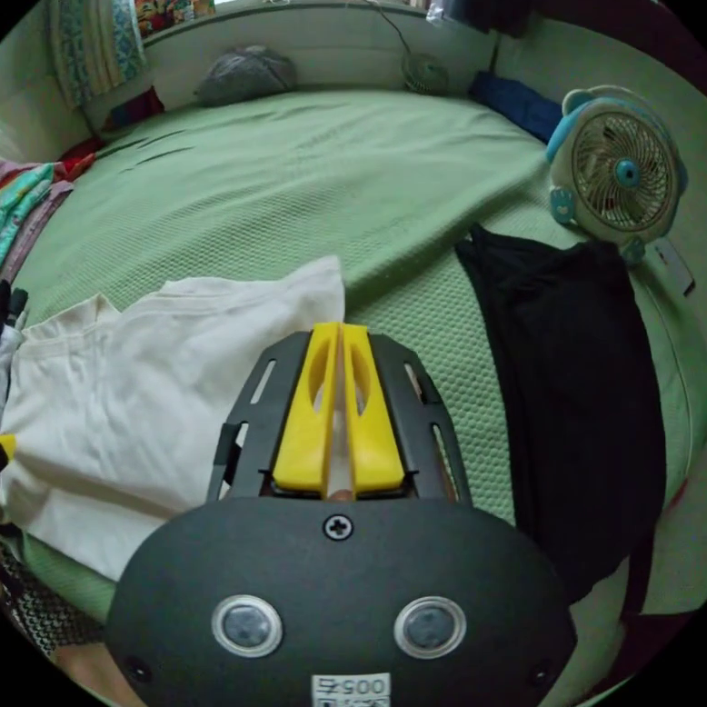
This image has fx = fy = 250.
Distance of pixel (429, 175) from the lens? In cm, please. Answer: 36.3 centimetres
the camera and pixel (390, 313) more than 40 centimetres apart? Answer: nope
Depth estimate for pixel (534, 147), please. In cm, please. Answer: 55.6 centimetres
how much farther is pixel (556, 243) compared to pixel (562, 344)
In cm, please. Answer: 9.9 centimetres
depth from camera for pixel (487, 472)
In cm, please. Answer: 19.0 centimetres
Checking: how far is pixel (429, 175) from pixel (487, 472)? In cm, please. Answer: 44.3 centimetres
